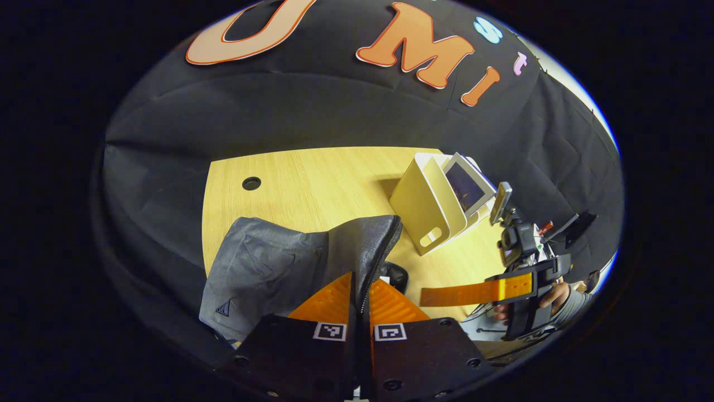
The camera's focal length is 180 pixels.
Judging by eye, the spot at pixel (243, 197) is 41.2 cm from the camera.
The 3D distance between the spot at pixel (323, 101) and the spot at pixel (412, 137) comes to 48.4 cm.
The distance from the spot at pixel (496, 249) to the spot at pixel (243, 197) is 95.9 cm.
The spot at pixel (343, 173) lies at roughly 58.6 cm from the camera.
From the viewpoint, the spot at pixel (412, 137) is farther than the spot at pixel (496, 249) by approximately 18.2 cm.
A string stretched from the spot at pixel (251, 286) to the spot at pixel (343, 175) would measure 45.3 cm.
